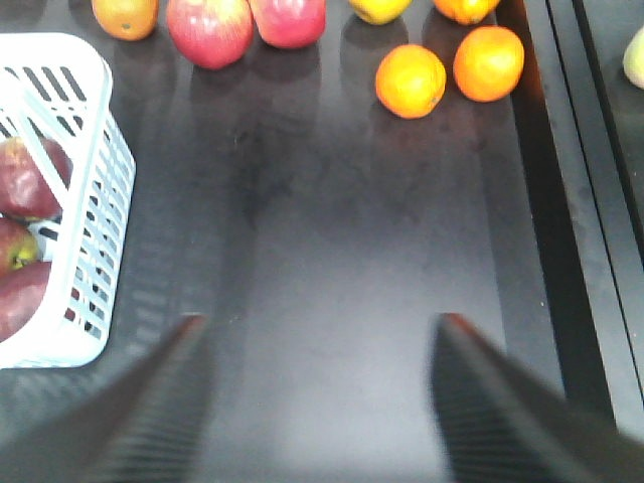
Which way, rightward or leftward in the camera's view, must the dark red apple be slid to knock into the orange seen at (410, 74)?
rightward
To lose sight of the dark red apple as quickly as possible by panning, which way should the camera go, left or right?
right
